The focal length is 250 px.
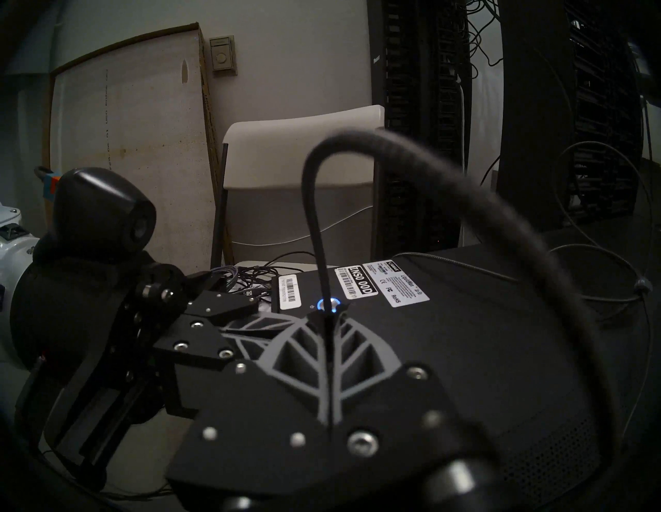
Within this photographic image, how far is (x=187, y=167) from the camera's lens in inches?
29.79

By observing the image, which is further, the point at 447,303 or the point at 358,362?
the point at 447,303

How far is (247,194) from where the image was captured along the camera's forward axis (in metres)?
0.94

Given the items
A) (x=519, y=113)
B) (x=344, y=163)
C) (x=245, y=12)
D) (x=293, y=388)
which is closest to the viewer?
(x=293, y=388)

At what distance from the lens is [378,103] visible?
34.27 inches

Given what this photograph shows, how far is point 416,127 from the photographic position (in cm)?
86.9

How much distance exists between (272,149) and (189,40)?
0.47 m

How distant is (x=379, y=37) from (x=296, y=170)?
0.57 metres

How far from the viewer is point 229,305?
12.4 cm

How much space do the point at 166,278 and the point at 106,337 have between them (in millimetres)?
42

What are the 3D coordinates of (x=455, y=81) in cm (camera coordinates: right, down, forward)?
(47.2, -61.7, 82.4)

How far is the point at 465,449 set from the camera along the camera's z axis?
0.147ft

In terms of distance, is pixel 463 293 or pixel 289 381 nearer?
pixel 289 381

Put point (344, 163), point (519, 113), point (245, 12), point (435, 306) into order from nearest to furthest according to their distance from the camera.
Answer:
point (435, 306) → point (519, 113) → point (344, 163) → point (245, 12)

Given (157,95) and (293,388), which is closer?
(293,388)

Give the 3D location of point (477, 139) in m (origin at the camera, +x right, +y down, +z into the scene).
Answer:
(0.694, -0.511, 1.074)

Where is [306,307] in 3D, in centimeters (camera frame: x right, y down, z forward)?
(-1.5, 4.2, 18.3)

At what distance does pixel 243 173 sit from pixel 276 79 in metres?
0.40

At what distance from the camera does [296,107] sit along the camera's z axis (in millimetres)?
883

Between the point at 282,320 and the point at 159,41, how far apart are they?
3.346ft

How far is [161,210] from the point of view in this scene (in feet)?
2.52

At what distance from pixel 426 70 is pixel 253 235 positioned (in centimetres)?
86.7

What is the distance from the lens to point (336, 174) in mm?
669
